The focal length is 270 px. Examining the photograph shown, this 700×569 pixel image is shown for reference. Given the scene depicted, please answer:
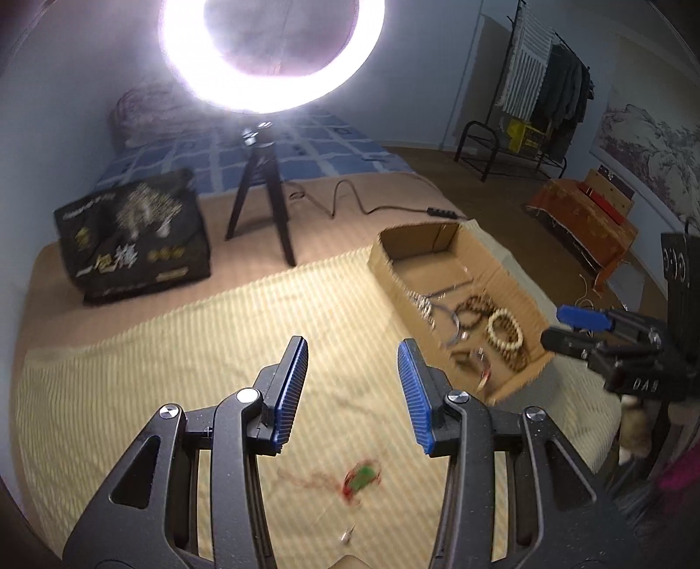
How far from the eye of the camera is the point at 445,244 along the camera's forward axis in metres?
0.436

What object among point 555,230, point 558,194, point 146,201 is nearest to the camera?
point 146,201

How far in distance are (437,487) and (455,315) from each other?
222 mm

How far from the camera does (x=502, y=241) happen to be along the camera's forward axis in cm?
116.0

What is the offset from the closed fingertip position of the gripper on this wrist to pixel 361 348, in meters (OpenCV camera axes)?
(0.012, 0.049, 0.175)

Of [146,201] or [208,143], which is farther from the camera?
[208,143]

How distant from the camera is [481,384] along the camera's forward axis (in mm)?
264

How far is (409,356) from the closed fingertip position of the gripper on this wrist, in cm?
3.6

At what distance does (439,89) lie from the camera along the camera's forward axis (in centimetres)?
157.6

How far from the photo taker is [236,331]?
29.4 centimetres

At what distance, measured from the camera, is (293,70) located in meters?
0.243

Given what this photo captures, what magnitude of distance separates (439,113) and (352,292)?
6.555 ft

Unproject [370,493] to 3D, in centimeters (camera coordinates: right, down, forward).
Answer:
(1.8, 20.6, 19.3)

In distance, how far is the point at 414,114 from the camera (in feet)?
5.560

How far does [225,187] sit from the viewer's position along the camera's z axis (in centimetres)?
54.1

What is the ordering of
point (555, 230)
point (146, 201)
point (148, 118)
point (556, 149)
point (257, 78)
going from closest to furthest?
1. point (257, 78)
2. point (146, 201)
3. point (148, 118)
4. point (555, 230)
5. point (556, 149)

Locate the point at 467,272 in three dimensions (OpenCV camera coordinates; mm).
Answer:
(192, -7, 416)

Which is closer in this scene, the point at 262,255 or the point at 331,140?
the point at 262,255

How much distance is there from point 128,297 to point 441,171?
1.787 meters

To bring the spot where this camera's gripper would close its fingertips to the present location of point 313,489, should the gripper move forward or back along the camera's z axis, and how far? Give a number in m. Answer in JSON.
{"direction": "forward", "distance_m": 0.059}

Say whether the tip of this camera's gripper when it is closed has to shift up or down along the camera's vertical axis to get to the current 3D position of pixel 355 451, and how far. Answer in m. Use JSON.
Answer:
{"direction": "down", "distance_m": 0.135}

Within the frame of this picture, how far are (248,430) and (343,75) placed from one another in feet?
1.212

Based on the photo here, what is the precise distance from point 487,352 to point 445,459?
0.156m

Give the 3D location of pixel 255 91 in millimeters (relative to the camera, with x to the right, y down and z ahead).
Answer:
(-106, -206, 236)

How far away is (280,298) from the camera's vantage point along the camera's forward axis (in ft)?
1.110

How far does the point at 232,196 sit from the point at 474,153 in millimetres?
2287

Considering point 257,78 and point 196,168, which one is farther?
point 196,168
